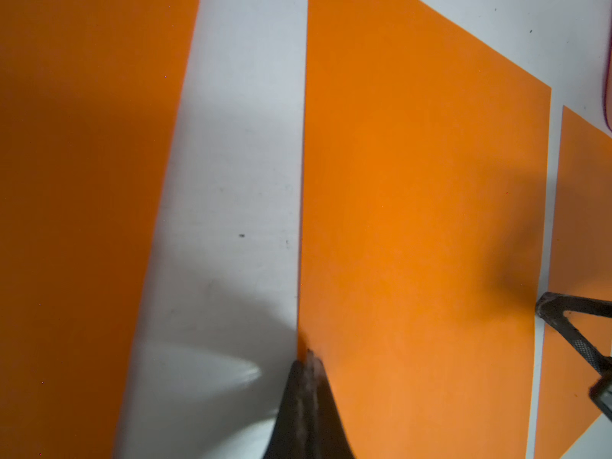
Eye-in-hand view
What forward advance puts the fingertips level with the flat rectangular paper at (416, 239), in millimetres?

That'd be 46 mm.

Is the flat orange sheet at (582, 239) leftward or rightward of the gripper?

Right, I think.

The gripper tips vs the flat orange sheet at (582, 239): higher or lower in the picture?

The gripper tips are lower in the picture.

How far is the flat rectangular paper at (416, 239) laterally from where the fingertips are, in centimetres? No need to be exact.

Something like 5 cm to the right.

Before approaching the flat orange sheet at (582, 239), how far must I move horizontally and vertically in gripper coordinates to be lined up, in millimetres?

You'd move 259 mm to the right and 32 mm down.

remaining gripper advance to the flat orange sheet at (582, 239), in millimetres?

Something like 145 mm.

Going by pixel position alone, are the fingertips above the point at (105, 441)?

Yes.

